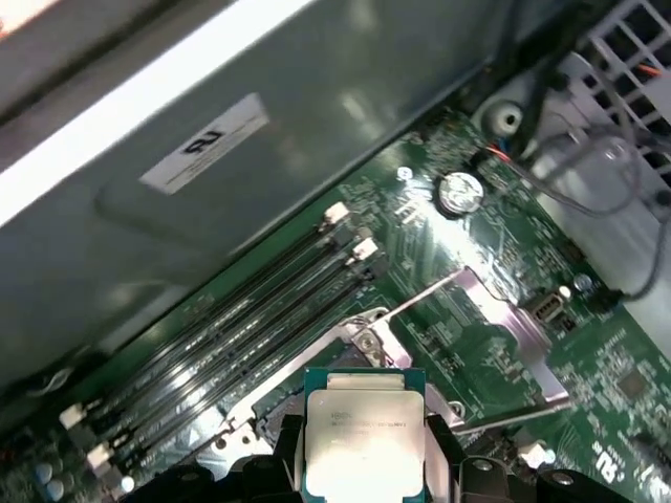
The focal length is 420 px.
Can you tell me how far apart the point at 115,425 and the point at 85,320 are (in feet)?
0.23

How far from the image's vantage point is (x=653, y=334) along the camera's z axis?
209mm

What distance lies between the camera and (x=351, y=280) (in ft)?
0.64

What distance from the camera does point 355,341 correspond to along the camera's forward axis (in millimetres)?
188

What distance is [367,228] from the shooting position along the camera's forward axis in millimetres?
196

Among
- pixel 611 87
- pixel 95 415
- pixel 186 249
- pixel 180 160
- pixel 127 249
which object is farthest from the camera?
pixel 611 87

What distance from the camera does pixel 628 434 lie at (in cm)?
19.2

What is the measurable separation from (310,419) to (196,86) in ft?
0.40

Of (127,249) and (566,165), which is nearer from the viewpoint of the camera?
(127,249)

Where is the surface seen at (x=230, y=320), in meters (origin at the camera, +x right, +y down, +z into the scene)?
(-0.049, 0.029, 0.192)

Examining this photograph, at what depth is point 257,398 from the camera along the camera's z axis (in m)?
0.19

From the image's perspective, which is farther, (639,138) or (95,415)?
(639,138)

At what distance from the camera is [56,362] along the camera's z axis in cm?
16.5

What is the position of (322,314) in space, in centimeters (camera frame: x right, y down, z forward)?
(-0.6, 2.7, 19.3)

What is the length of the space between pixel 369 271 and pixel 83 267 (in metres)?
0.11

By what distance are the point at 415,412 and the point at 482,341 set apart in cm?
6.6

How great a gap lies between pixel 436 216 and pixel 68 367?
17.6cm

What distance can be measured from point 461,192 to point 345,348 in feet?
0.30

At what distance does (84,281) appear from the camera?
0.370 feet

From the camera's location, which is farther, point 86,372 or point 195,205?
point 86,372

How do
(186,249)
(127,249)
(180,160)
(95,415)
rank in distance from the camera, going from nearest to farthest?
(180,160) < (127,249) < (186,249) < (95,415)

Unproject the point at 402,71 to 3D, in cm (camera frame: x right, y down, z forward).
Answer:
(2.2, -6.1, 13.7)

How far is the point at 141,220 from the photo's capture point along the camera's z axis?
0.10 m
